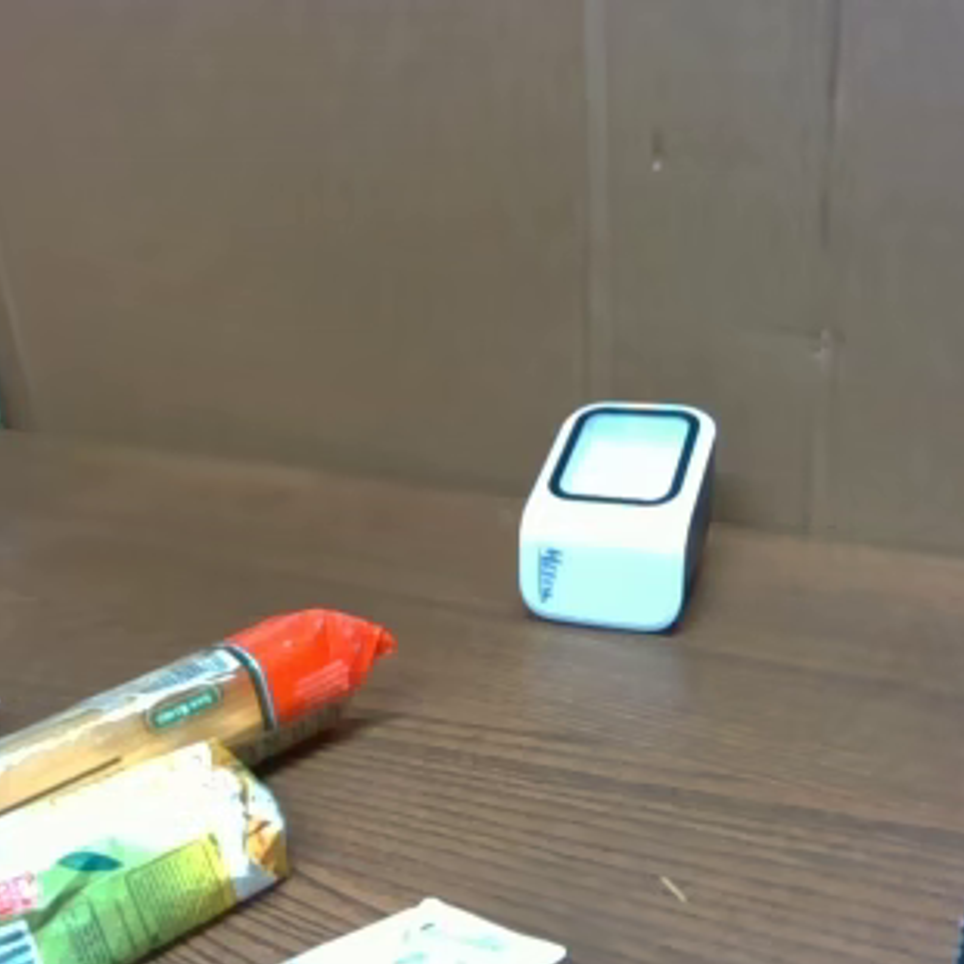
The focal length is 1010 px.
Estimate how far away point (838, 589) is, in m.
0.562
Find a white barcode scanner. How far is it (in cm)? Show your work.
Position in the image: (614, 517)
Endpoints: (527, 502), (703, 524)
Span in the image = sqrt((703 - 527)^2 + (524 - 502)^2) = 177 px
Physical span ≈ 9.3 cm
Depth = focal length * physical span / span in the image = 1010 * 9.3 / 177 = 53.1 cm
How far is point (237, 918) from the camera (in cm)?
36.5
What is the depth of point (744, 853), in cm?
37.6
